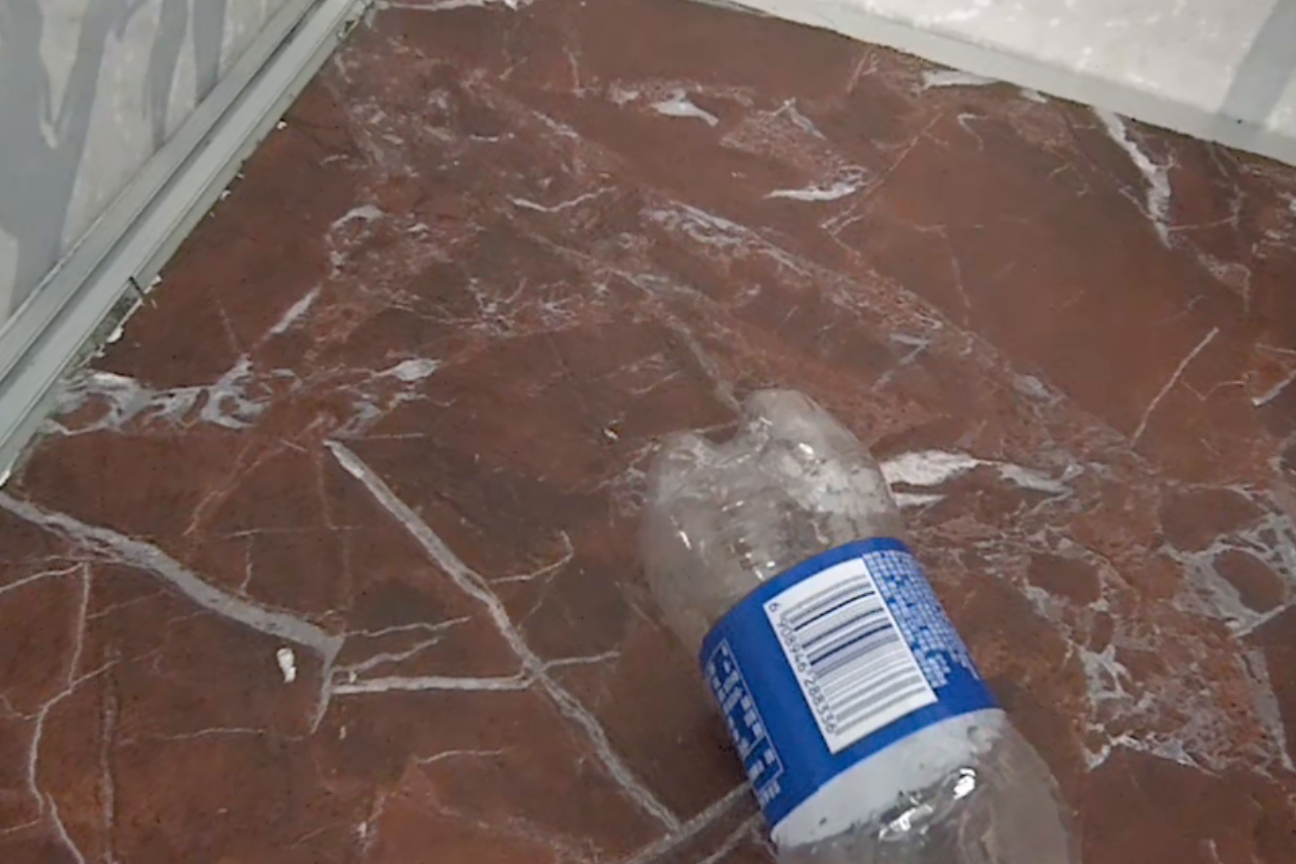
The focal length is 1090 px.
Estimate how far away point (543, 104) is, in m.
0.395
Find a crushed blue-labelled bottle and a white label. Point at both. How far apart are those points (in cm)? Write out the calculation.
Crushed blue-labelled bottle: at (900, 781), depth ≈ 21.9 cm
White label: at (856, 668), depth ≈ 22.9 cm
Difference in the image plane ≈ 2.0 cm
Depth difference = 22.9 - 21.9 = 1.0 cm
Distance = √(difference in the image plane² + depth difference²) = √(2.0² + 1.0²) = 2.2 cm
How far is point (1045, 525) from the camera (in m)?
0.317
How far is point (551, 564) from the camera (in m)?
0.299
